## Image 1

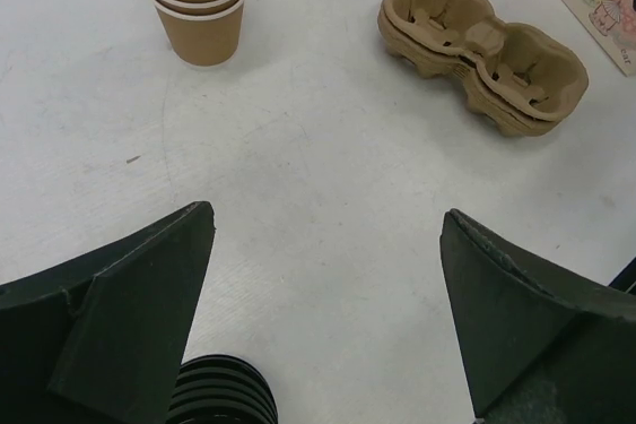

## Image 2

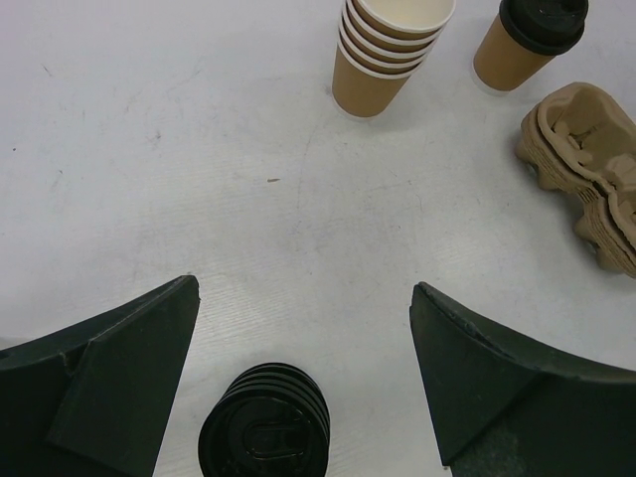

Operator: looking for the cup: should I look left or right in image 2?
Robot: Right.
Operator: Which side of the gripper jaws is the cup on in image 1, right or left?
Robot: Left.
